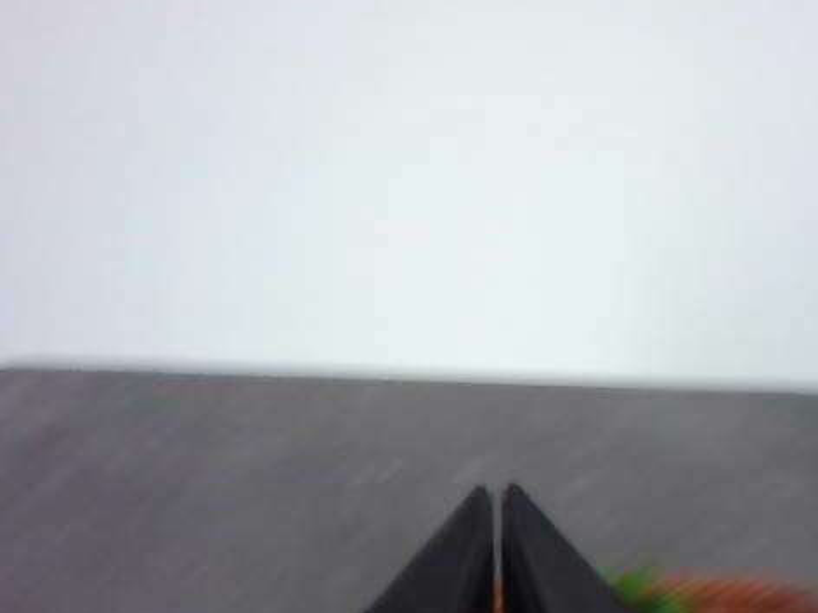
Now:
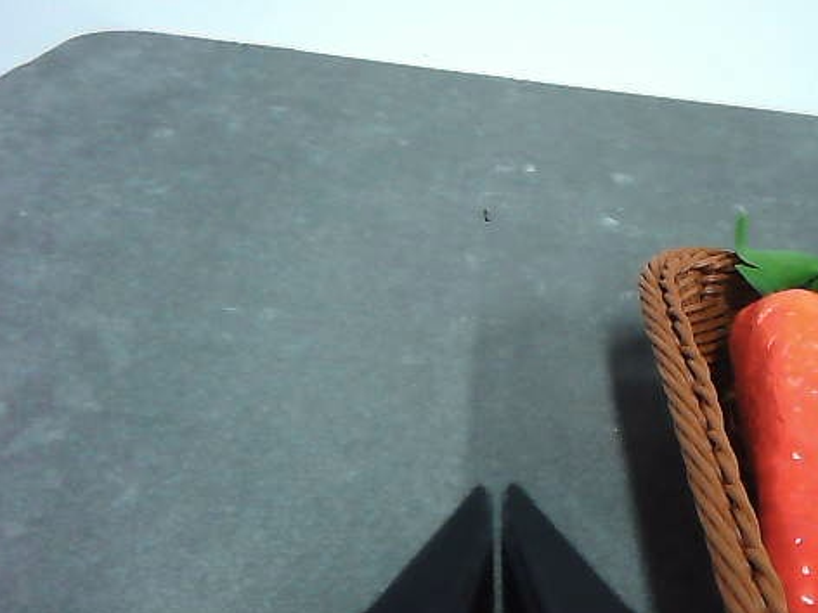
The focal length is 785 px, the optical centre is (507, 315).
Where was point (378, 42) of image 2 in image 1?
[246, 355]
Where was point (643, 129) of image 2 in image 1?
[484, 414]
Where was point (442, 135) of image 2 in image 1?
[304, 448]
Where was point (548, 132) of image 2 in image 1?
[400, 430]
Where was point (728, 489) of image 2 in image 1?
out of view
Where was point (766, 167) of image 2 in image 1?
[588, 443]
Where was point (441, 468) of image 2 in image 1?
out of view
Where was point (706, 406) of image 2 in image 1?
out of view
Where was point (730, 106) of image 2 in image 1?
[559, 380]
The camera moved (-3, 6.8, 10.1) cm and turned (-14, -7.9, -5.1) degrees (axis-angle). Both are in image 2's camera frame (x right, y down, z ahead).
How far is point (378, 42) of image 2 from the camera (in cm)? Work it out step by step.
Same point in image 1: (246, 355)
Lens distortion: small
Without the rotation = (246, 355) rotated by (14, 7.9, 5.1) degrees = (364, 145)
Parallax in y = 145 - 42 = 103 px
Pixels from centre = 145 - 315 = -170 px
Depth = (focal length × move down - pixels from centre × move ahead) / parallax = (785 × 6.8 - (-170) × 10.1) / 103 = (5338 - (-1717)) / 103 = 7055 / 103 = 68.5 cm
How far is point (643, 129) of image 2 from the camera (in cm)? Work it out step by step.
Same point in image 1: (484, 414)
Lens distortion: small
Without the rotation = (484, 414) rotated by (14, 7.9, 5.1) degrees = (593, 224)
Parallax in y = 224 - 129 = 95 px
Pixels from centre = 224 - 315 = -91 px
Depth = (focal length × move down - pixels from centre × move ahead) / parallax = (785 × 6.8 - (-91) × 10.1) / 95 = (5338 - (-919.1)) / 95 = 6257.1 / 95 = 65.9 cm
